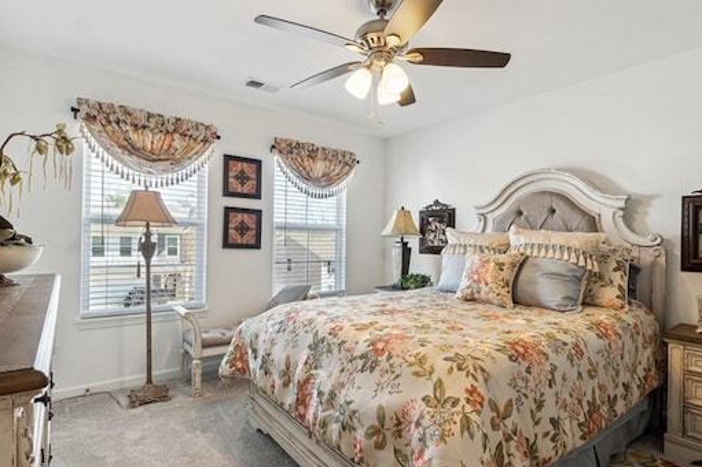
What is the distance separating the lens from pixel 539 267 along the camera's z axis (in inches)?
103

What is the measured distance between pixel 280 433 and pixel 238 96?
2981mm

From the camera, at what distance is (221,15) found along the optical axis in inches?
99.3

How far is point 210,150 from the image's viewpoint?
3.84m

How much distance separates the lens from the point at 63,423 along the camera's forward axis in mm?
2738

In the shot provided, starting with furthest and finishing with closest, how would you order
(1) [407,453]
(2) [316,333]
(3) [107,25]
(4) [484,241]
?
(4) [484,241] > (3) [107,25] > (2) [316,333] > (1) [407,453]

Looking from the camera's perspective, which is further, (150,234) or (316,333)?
(150,234)

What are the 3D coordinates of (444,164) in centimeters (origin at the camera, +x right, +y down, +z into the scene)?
(104, -76, 447)

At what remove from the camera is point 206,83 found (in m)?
3.60

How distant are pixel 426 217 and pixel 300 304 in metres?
2.40

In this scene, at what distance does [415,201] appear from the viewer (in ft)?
15.8

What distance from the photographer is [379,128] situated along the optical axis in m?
4.81

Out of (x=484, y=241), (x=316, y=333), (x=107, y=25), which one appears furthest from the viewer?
(x=484, y=241)

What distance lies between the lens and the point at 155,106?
3599mm

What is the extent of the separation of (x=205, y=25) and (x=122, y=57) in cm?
90

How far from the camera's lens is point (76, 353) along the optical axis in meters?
3.25

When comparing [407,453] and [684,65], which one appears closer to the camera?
[407,453]

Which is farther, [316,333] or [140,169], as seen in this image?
[140,169]

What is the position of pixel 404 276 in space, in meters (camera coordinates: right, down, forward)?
(0.58, 0.47, 4.30)

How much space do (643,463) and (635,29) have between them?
2621 mm

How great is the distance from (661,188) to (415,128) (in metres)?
2.61

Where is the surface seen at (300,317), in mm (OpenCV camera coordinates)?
(-281, 476, 2267)

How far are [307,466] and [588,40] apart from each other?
311 cm
